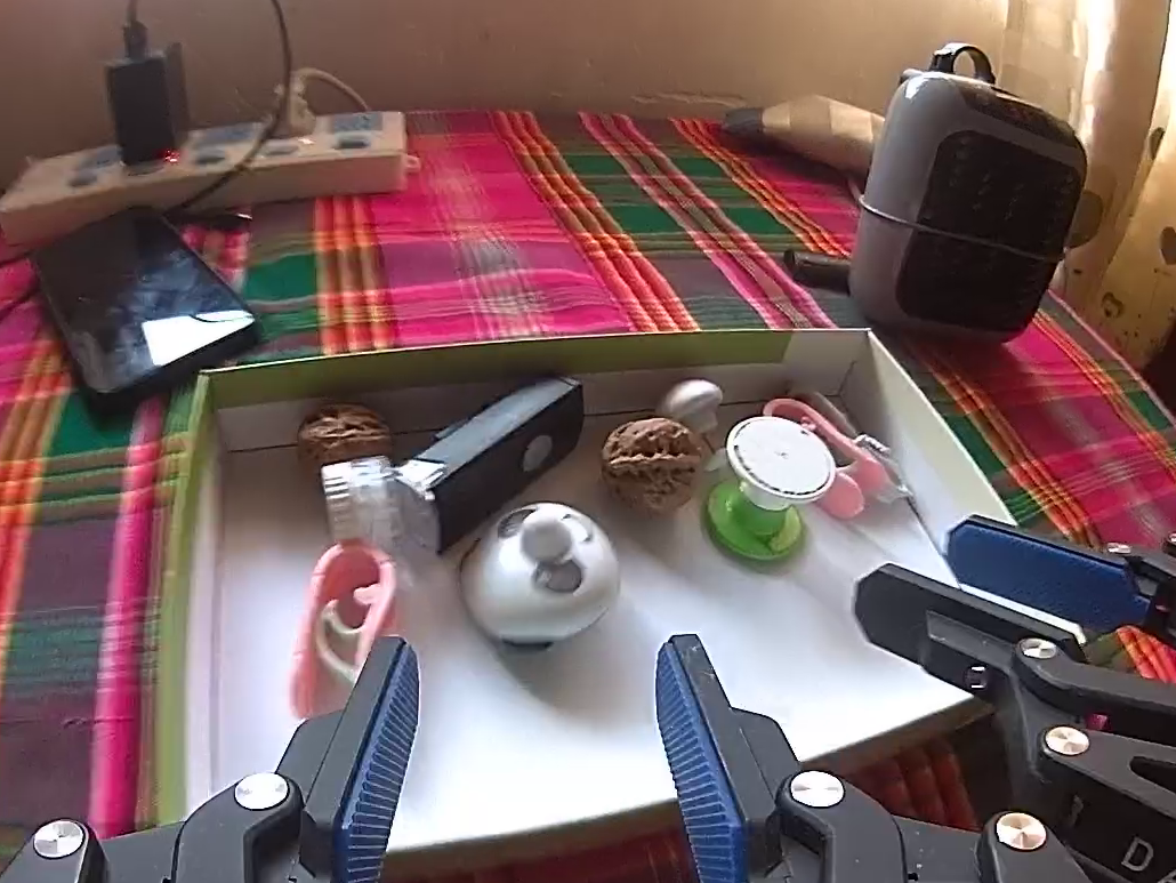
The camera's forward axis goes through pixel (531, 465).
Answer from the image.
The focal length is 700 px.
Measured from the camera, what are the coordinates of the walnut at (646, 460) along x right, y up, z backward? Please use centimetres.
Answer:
(3.3, 0.5, -20.5)
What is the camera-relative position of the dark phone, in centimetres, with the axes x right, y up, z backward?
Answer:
(-17.1, 7.1, -26.4)
